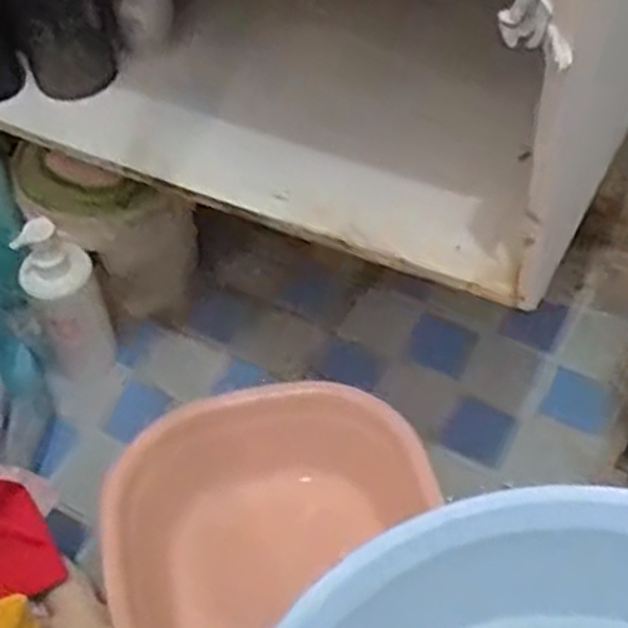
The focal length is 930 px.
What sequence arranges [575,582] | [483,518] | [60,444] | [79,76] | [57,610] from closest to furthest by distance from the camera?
[483,518], [575,582], [57,610], [79,76], [60,444]

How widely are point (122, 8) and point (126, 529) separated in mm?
436

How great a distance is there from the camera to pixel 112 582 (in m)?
0.730

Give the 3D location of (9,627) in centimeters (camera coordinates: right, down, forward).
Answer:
(-19.3, 19.9, 58.4)

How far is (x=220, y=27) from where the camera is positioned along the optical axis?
78.5 cm

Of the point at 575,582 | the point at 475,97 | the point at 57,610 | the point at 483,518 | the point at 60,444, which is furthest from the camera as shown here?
the point at 60,444

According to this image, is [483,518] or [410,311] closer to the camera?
[483,518]

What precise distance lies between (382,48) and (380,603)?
0.479 m

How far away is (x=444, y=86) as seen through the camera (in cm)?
83.7

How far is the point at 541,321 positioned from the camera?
99.9cm

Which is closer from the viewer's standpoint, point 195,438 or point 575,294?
point 195,438

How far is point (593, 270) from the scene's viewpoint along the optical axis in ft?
3.308

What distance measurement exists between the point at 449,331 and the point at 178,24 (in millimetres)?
431

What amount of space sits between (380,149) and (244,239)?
0.690ft

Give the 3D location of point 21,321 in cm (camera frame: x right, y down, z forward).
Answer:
(-30.8, 0.8, 97.7)

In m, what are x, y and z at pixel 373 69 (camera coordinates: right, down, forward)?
(0.052, -0.216, 0.825)

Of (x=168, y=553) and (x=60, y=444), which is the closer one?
(x=168, y=553)

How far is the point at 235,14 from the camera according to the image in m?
0.784

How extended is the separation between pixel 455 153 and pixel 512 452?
0.303 metres

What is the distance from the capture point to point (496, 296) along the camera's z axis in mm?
584

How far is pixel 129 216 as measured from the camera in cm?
91.4

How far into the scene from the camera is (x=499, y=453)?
0.932 m

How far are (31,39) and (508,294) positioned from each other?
1.432ft
